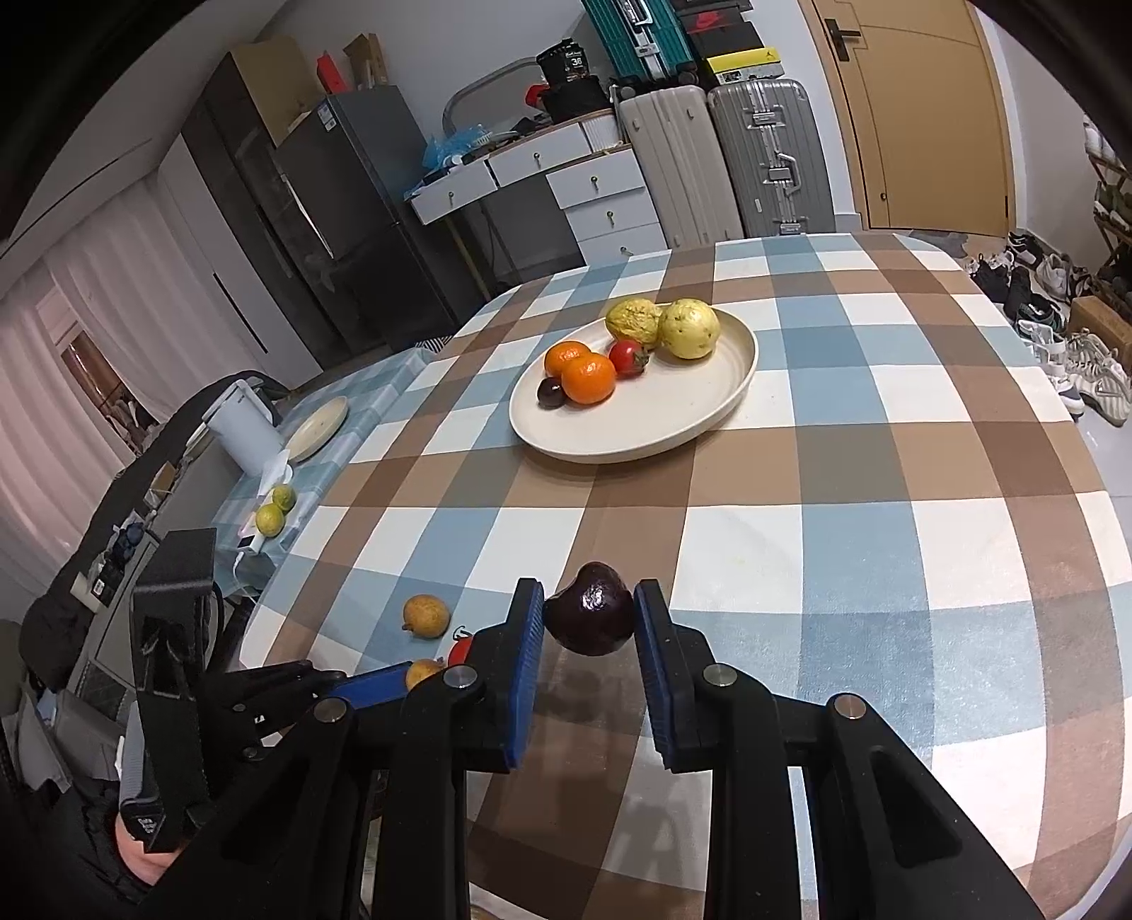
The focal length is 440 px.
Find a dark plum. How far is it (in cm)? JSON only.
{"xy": [589, 618], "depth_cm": 11.4}
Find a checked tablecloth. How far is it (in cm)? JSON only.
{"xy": [850, 453], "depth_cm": 22.4}
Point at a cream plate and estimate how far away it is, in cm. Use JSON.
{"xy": [715, 418], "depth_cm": 25.4}
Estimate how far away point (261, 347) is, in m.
2.453
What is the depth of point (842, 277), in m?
0.360
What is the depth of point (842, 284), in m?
0.352
